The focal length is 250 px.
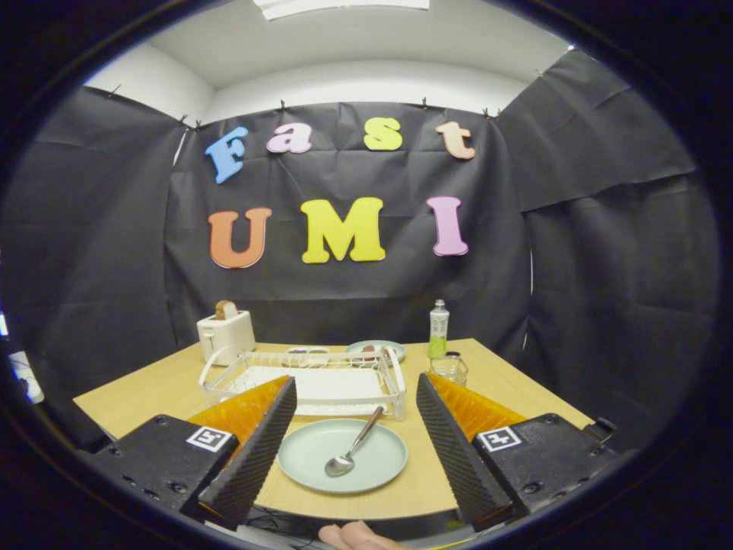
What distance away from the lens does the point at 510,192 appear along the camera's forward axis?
1.009 metres

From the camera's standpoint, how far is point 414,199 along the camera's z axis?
1.020 metres

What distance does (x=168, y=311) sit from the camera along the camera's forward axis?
2.903 ft

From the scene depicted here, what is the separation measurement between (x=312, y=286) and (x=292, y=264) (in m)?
0.137

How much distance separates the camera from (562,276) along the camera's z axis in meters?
0.771

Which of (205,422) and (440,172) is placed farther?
(440,172)

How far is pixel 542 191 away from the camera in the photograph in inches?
32.73

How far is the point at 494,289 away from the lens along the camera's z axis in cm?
99.6

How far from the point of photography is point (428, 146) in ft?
3.364

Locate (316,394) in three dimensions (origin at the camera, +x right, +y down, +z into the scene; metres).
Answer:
(-0.112, 0.311, 0.489)

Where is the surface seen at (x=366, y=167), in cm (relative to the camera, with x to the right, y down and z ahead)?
(0.1, -55.4, 101.0)

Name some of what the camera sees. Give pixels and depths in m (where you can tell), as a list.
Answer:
- bottle (437, 329): 0.720 m
- white wire dish rack (306, 378)
- white toaster (224, 335): 0.615 m
- small clear basket (449, 368)
- bench (169, 382): 0.432 m
- pale green plate (341, 454): 0.279 m

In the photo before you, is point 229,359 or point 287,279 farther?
point 287,279

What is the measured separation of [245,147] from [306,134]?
0.315 meters

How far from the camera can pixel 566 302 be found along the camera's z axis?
0.740m

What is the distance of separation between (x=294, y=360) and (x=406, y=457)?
0.538 meters

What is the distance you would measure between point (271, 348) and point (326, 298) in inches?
12.75

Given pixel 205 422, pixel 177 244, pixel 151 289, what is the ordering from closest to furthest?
pixel 205 422, pixel 151 289, pixel 177 244
